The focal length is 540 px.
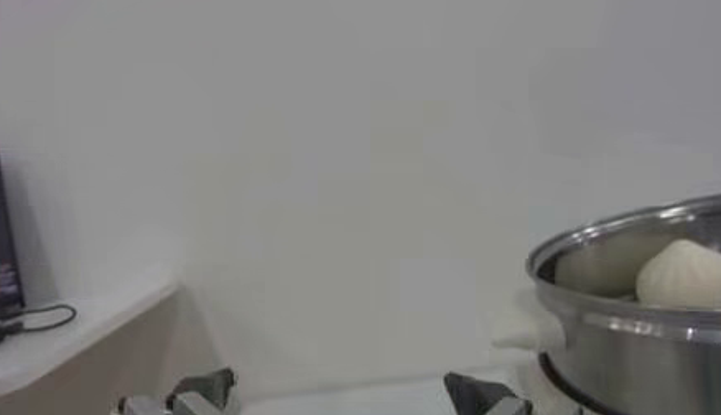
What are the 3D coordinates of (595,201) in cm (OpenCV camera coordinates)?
(29.1, -0.6, 69.8)

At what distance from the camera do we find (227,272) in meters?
0.79

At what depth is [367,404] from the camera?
2.336 ft

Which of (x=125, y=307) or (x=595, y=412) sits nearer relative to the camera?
(x=595, y=412)

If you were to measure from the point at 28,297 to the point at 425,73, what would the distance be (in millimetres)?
727

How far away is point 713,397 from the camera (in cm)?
26.1

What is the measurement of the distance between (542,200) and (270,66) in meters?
0.40

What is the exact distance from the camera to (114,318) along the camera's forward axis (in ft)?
2.04

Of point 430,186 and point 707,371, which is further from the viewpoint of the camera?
point 430,186

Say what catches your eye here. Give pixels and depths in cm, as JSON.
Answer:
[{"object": "steel wall", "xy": [711, 363], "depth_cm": 25.8}]

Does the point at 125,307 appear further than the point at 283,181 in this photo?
No

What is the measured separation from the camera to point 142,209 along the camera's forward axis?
2.654 feet

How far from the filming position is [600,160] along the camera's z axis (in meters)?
0.69

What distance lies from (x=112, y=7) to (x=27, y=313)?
1.509 ft

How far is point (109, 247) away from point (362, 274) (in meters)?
0.41

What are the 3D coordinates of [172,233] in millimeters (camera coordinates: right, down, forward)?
(-287, 39, 803)

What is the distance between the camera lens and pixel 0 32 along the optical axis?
0.82 meters

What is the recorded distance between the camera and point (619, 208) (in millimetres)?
693
